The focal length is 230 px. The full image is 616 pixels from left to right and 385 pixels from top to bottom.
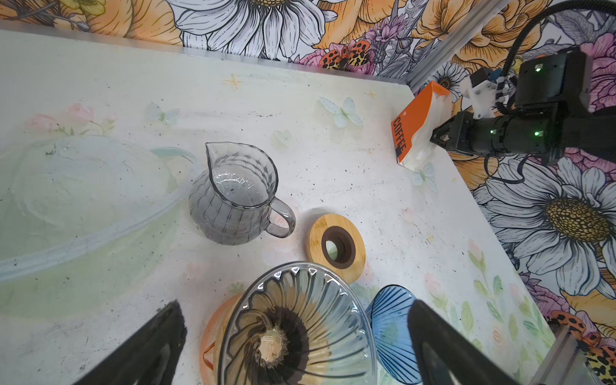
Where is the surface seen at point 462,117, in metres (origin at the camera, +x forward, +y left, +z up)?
(0.416, -0.273, 0.125)

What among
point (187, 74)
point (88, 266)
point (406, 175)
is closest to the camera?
point (88, 266)

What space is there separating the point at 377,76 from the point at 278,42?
36.8 centimetres

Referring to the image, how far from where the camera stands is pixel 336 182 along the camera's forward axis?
44.0 centimetres

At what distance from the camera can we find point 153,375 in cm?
7.8

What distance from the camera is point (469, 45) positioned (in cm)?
66.0

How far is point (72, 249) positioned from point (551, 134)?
0.612 m

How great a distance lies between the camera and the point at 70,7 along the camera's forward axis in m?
0.318

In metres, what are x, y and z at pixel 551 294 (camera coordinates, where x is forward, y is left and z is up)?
(0.611, -0.603, -0.235)

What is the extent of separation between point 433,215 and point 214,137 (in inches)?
19.11

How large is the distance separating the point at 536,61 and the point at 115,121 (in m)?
0.593

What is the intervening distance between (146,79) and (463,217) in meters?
0.713

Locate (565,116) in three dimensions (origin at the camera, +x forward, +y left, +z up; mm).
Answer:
(332, -355, 99)

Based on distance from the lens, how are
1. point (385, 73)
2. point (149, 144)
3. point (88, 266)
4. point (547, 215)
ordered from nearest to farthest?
1. point (88, 266)
2. point (149, 144)
3. point (547, 215)
4. point (385, 73)

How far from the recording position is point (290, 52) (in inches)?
20.89

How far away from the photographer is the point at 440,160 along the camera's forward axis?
0.649 meters

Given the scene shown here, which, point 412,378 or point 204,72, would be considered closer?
point 412,378

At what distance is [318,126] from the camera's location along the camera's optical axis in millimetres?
480

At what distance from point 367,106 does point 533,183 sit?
0.452 meters

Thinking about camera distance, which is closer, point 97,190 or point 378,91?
point 97,190

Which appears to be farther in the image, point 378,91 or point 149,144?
point 378,91

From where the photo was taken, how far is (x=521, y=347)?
19.25 inches

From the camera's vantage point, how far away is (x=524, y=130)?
35.6cm
